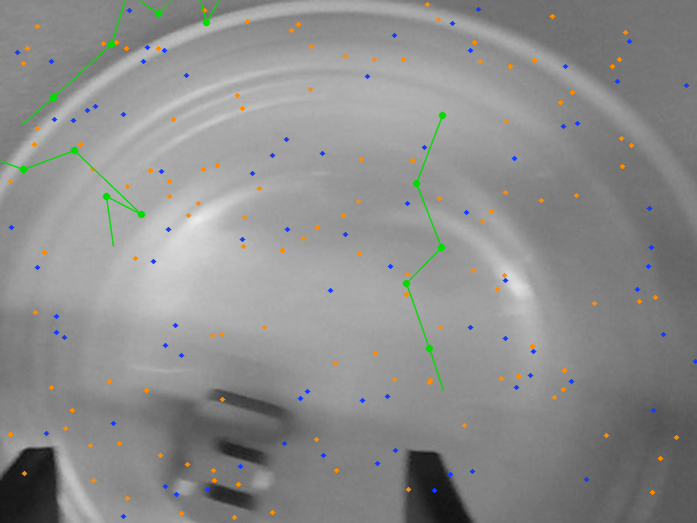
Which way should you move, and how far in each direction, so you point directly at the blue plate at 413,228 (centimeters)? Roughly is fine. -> 5 to the right, then 6 up
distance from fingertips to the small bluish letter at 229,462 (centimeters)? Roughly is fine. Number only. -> 3
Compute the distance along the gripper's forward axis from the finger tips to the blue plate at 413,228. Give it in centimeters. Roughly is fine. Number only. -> 3
